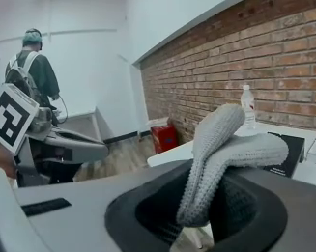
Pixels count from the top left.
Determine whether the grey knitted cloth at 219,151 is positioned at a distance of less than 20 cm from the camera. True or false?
true

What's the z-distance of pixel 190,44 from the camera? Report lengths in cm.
Looks like 106.6 cm.

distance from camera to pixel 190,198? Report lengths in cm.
Looks like 9.3 cm.

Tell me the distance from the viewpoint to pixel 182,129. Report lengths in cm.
It's roughly 165.5 cm from the lens.

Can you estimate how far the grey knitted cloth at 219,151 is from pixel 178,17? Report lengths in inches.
Around 45.2 in, point to point.

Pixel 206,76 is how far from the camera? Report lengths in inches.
Its depth is about 39.6 in.

